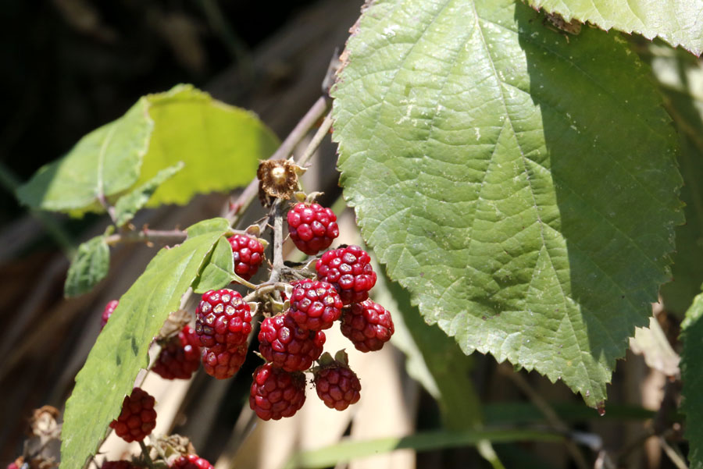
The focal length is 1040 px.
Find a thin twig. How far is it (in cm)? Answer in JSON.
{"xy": [276, 241], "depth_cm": 21.9}
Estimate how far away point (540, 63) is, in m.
0.23
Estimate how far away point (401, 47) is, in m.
0.23
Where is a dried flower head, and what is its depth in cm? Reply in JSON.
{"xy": [277, 179], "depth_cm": 22.3}
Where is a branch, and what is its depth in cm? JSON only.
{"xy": [148, 236], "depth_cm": 26.8}
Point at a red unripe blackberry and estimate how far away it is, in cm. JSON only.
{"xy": [289, 343], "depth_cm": 20.3}
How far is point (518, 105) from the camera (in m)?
0.23
